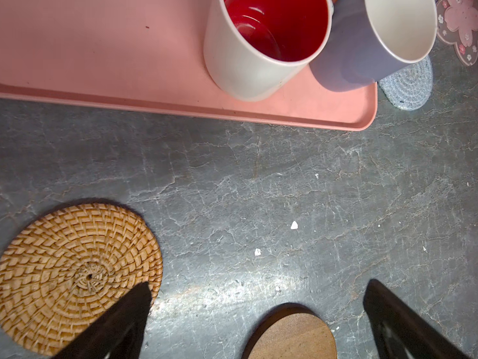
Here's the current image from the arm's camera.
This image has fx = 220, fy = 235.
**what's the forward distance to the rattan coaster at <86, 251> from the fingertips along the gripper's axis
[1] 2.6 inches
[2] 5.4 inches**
1

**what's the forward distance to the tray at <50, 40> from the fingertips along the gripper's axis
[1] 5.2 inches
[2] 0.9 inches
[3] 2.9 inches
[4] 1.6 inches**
1

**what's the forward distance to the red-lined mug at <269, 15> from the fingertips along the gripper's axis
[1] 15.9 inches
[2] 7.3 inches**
2

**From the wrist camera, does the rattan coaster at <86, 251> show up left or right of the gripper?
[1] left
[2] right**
1

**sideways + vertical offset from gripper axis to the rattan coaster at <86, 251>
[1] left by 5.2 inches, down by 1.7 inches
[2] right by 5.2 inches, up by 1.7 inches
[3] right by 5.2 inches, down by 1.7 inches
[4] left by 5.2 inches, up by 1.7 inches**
1

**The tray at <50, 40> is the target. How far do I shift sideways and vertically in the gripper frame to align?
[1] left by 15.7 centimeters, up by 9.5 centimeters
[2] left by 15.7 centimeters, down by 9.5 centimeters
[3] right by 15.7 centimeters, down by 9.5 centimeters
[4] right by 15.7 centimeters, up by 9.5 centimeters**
1

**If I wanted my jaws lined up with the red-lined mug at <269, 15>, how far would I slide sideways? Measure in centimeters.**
Right by 1.4 centimeters.

